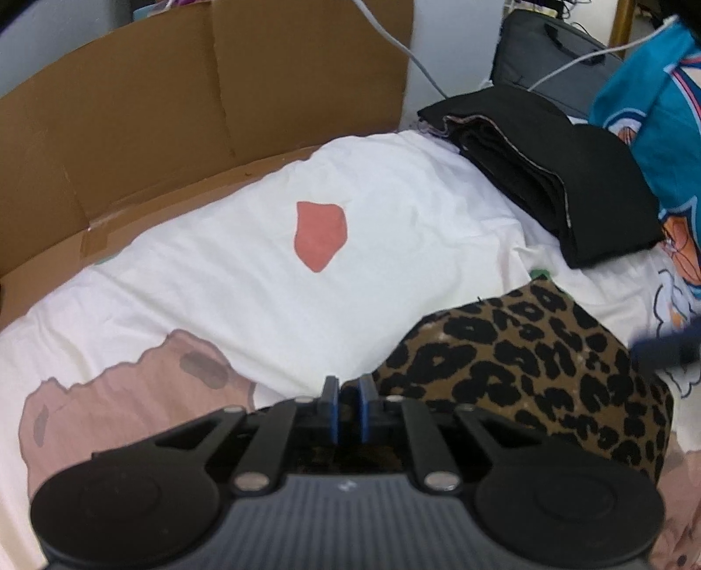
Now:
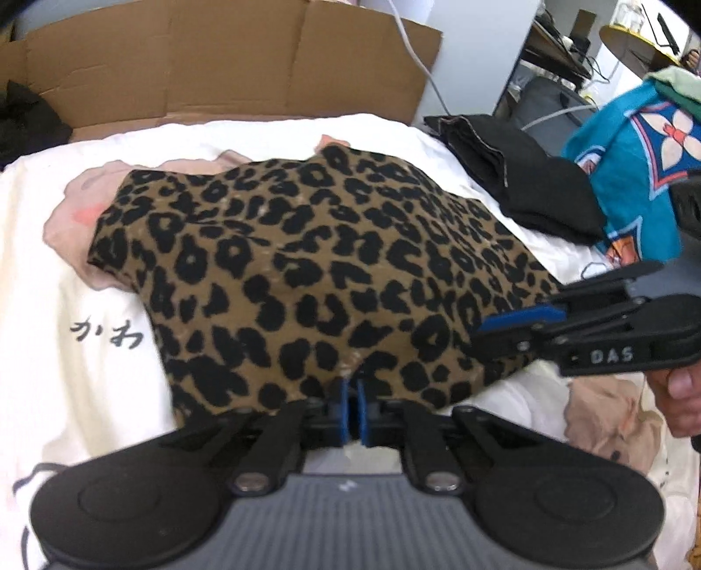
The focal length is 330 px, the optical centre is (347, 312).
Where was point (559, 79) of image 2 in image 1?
[538, 8]
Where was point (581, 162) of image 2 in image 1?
[614, 128]
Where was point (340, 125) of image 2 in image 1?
[318, 181]
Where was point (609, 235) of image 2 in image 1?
[660, 216]
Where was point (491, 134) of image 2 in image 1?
[529, 139]
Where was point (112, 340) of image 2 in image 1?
out of view
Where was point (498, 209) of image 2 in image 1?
[561, 259]
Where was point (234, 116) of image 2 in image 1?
[171, 197]
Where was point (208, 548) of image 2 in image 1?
on the gripper
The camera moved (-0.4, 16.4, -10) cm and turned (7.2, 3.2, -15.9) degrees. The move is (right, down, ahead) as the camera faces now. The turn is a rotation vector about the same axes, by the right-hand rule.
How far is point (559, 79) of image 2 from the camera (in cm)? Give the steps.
Same point in image 1: (538, 8)
Lens distortion: too large to triangulate
Depth by eye: about 68.2 cm
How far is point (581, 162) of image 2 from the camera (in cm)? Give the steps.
Same point in image 1: (614, 128)
Lens distortion: too large to triangulate
Depth by eye: about 44.8 cm
